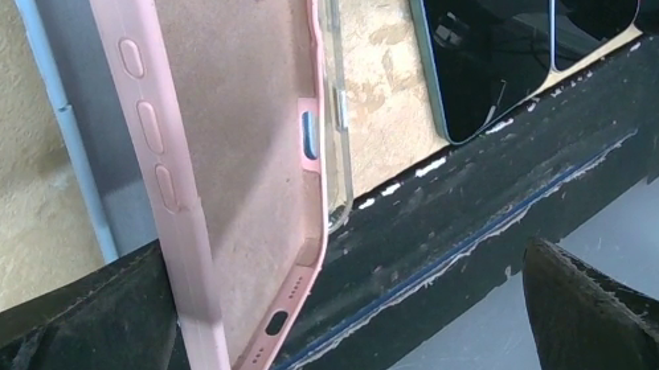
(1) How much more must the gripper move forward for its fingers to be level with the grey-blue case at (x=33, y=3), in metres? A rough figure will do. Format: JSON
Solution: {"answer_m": 0.04}
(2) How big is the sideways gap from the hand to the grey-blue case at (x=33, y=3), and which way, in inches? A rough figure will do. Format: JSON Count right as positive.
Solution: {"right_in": -3}
